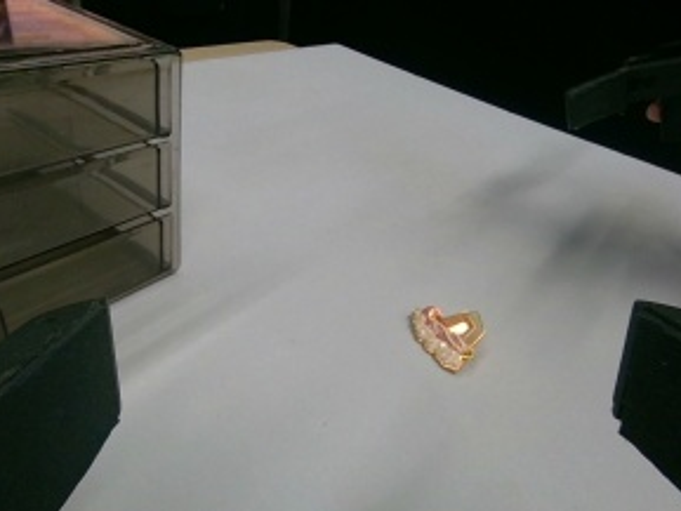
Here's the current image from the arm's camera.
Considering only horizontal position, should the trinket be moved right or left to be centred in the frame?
Left.
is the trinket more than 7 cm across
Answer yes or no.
No.
